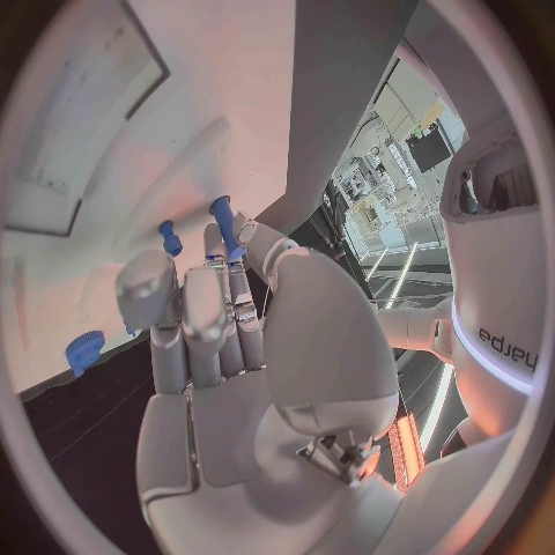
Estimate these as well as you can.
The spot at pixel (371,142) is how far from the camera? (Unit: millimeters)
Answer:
1588 millimeters.
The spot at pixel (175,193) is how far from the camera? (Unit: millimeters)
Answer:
88 millimeters.
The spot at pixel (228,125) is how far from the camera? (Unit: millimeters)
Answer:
77 millimeters.
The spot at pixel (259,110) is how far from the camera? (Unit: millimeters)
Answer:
81 millimeters.
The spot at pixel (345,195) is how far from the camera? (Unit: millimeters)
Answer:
2719 millimeters.
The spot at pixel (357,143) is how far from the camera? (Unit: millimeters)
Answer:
1628 millimeters.
